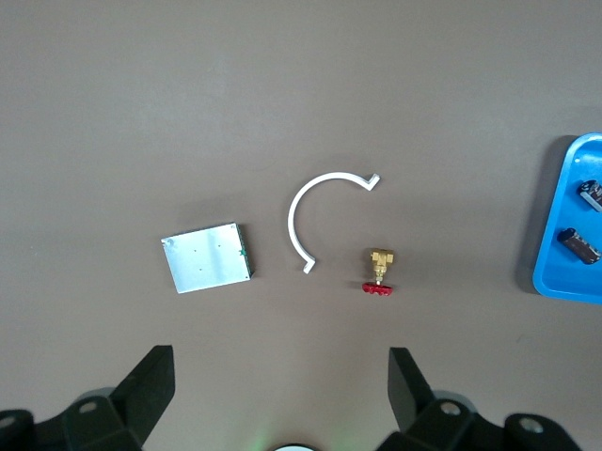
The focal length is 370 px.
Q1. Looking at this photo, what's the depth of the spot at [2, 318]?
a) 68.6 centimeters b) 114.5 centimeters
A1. a) 68.6 centimeters

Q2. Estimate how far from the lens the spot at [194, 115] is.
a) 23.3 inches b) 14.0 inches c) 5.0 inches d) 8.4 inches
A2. a) 23.3 inches

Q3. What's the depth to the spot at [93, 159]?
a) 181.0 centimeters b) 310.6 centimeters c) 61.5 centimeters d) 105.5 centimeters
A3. c) 61.5 centimeters

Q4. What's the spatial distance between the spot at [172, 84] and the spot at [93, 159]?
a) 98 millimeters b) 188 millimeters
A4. b) 188 millimeters

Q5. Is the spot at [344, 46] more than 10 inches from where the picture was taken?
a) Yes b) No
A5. a) Yes

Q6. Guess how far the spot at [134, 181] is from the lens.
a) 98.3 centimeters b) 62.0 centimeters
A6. b) 62.0 centimeters

